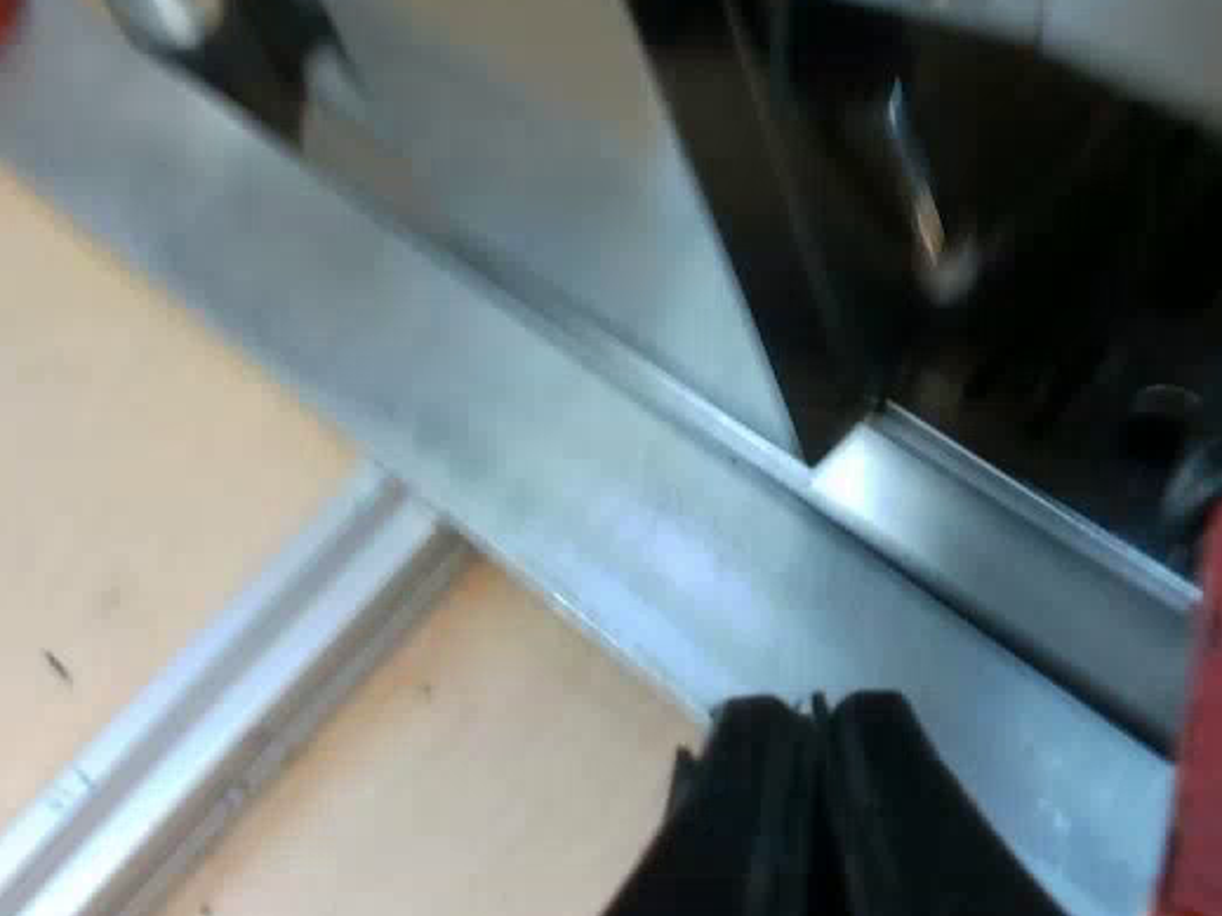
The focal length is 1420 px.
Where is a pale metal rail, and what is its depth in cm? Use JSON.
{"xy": [210, 707], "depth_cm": 34.0}
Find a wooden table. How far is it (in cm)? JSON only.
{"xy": [163, 436], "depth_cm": 40.6}
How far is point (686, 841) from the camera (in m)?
0.09
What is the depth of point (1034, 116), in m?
0.31
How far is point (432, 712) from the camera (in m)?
0.36
